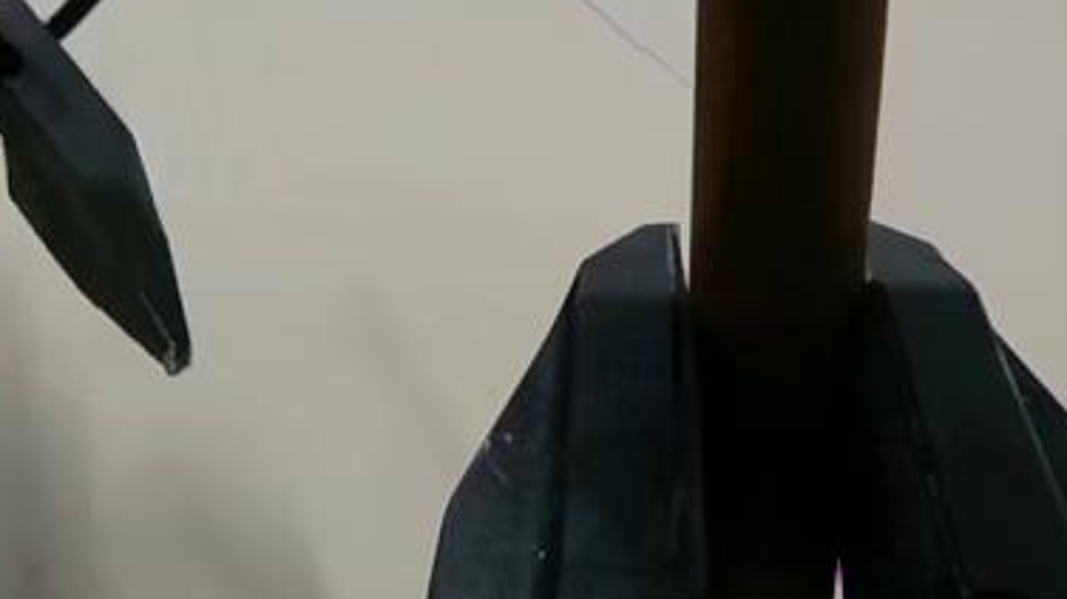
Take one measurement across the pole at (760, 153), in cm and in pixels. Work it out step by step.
Actual size: about 1.2 cm
Endpoints: (695, 152), (871, 157)
Apparent size = sqrt((871 - 695)^2 + (157 - 152)^2) = 176 px
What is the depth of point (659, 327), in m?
0.074
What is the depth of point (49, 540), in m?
0.245
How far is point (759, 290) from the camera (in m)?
0.075
